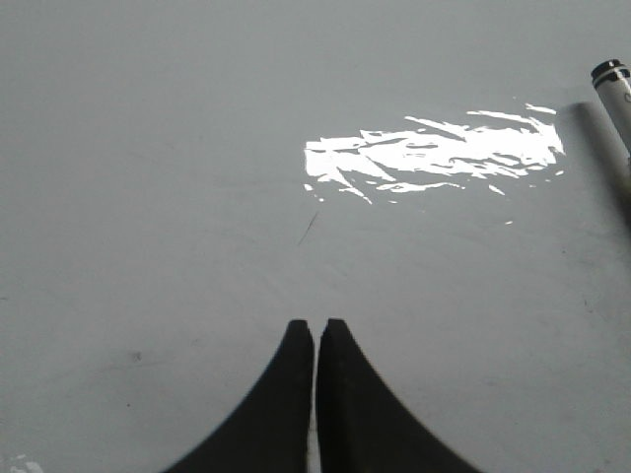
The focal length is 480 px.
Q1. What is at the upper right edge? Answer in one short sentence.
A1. It is a white cylindrical object with a black end, possibly a marker.

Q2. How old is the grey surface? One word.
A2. Unknown

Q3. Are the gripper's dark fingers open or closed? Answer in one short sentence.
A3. They are nearly closed, with only a narrow gap between them.

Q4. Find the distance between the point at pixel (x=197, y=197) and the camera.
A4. ~21.3 centimetres

